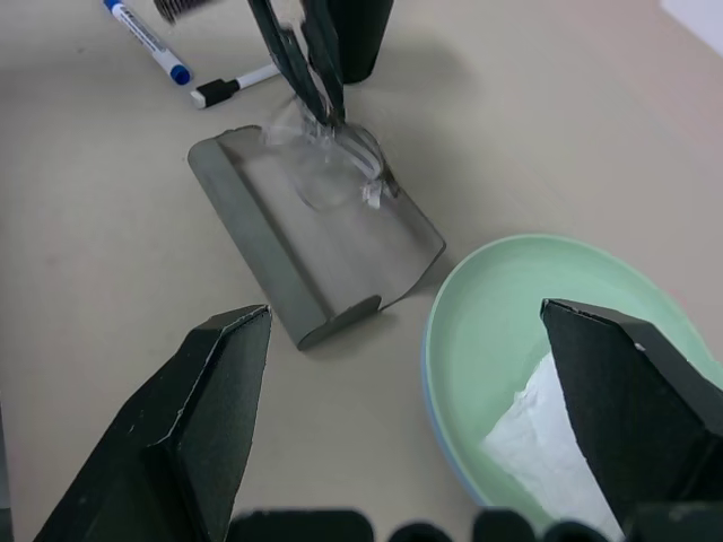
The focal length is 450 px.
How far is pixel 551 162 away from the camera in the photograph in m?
0.369

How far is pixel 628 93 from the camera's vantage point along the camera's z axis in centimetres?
43.6

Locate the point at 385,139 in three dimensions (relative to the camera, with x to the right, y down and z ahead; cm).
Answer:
(2.3, -10.3, 34.8)

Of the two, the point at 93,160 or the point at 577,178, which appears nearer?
the point at 93,160

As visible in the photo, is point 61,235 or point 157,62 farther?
point 157,62

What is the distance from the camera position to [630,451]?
0.238 ft

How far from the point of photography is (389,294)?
0.278 meters

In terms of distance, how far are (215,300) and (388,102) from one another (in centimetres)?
22.0

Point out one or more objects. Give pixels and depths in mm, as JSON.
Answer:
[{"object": "black cup", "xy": [359, 33], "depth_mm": 342}]

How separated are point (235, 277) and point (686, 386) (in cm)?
23.4

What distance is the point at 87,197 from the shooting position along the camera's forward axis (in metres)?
0.271

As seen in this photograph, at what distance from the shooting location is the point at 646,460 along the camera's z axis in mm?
69

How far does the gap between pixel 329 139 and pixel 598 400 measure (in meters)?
0.247

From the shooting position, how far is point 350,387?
9.63 inches

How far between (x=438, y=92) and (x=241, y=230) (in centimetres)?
22.5

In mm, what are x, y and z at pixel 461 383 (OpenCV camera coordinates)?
(59, 63, 250)

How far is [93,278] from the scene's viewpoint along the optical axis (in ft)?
0.815

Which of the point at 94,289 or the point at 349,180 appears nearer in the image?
the point at 94,289
